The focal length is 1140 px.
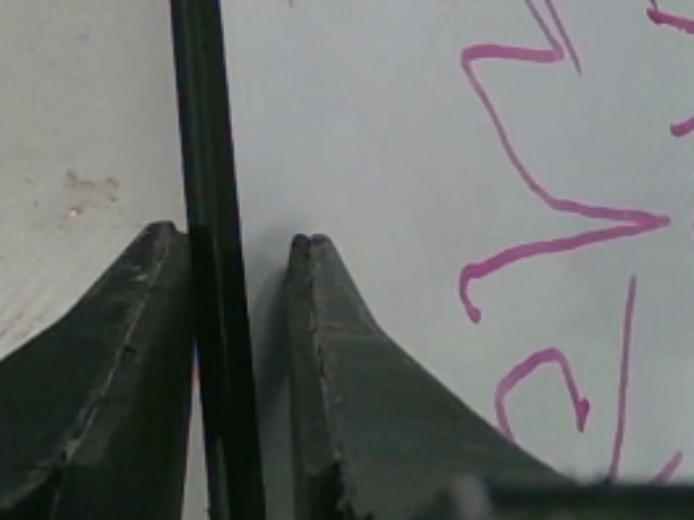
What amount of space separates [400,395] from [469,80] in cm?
10.4

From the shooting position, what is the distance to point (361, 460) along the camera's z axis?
78mm

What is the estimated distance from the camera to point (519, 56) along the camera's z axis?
0.198m

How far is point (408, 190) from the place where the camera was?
171 mm

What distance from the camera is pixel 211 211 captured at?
144 millimetres

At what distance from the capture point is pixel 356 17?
0.170 metres

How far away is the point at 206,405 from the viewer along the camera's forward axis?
0.139 meters

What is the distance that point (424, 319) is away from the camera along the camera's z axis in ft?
0.553

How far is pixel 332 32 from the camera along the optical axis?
0.165 meters

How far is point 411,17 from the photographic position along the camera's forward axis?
7.05 inches

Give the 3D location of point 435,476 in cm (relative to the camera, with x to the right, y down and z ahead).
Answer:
(0.6, 1.4, 7.6)

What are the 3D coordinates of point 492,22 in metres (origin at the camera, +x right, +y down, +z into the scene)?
(0.025, -0.041, 0.195)

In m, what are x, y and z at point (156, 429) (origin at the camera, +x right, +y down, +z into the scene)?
(-0.017, 0.015, 0.105)

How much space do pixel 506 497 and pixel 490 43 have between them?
0.165 m
